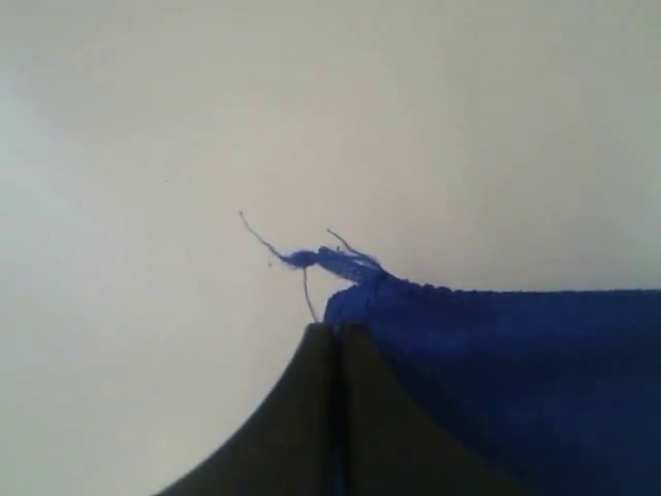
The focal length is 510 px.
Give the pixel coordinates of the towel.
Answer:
(516, 362)

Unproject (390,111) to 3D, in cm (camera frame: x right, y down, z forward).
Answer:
(3.3, -6.0, 26.9)

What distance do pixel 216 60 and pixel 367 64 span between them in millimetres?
89

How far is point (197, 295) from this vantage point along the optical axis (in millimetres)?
226

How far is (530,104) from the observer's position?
262 mm

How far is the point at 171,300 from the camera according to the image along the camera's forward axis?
0.225m

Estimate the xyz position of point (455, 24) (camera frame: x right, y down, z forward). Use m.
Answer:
(0.074, -0.117, 0.298)

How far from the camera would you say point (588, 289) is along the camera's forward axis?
0.686 ft

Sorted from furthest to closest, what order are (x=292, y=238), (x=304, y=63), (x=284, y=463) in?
1. (x=304, y=63)
2. (x=292, y=238)
3. (x=284, y=463)

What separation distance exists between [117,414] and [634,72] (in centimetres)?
29.2

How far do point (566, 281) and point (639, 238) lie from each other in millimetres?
39

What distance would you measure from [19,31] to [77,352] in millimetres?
228

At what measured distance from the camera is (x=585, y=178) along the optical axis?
237 mm

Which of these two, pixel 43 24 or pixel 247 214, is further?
pixel 43 24

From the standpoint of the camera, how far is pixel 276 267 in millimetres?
229

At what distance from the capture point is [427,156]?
0.827 ft

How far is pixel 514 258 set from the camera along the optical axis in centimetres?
22.0

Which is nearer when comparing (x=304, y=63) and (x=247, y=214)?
(x=247, y=214)
